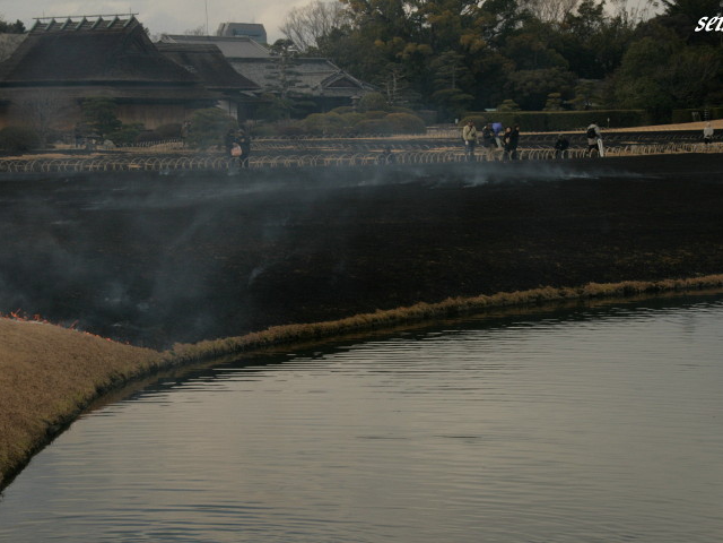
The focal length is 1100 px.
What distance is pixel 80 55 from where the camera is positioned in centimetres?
7108

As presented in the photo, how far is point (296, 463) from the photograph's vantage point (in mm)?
11925

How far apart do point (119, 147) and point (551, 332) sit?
44124 millimetres

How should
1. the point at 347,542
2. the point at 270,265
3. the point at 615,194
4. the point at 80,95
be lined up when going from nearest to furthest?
the point at 347,542 → the point at 270,265 → the point at 615,194 → the point at 80,95

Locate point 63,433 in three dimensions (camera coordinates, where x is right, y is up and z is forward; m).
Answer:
(-3.70, -2.01, 13.65)

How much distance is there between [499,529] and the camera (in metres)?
9.74

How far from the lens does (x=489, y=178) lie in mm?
41137

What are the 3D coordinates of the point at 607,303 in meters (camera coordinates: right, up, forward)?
(5.30, -0.69, 23.63)

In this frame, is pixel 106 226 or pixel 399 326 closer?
pixel 399 326

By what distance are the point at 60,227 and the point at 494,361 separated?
14.3 m

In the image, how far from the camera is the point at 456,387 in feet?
50.9

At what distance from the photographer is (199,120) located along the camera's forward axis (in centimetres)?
5779

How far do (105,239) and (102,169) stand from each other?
23947 millimetres

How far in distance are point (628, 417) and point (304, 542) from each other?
5.50m

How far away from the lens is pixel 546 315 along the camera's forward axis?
22266mm

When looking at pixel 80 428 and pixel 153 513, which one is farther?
pixel 80 428

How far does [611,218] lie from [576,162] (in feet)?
52.8

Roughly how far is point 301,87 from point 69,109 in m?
18.7

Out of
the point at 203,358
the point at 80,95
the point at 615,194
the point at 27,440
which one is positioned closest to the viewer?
the point at 27,440

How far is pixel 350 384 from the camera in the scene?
16016 mm

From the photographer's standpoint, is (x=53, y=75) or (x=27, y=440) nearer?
(x=27, y=440)

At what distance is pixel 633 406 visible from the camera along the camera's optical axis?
46.2 feet

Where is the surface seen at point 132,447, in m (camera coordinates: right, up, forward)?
(-2.67, -2.05, 12.80)
